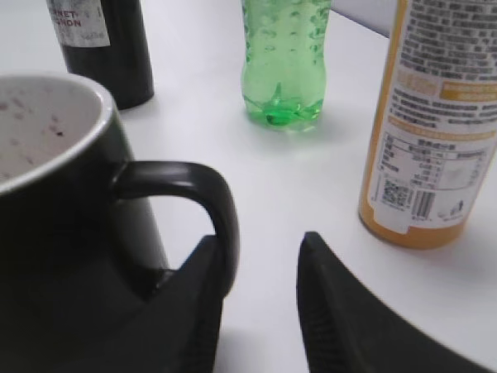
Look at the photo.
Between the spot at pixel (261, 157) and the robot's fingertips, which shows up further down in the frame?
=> The robot's fingertips
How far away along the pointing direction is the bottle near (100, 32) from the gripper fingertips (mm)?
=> 191mm
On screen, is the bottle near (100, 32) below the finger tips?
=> No
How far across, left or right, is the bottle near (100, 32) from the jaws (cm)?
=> 10.3cm left
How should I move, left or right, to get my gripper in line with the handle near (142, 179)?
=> Left
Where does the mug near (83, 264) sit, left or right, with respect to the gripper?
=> Left
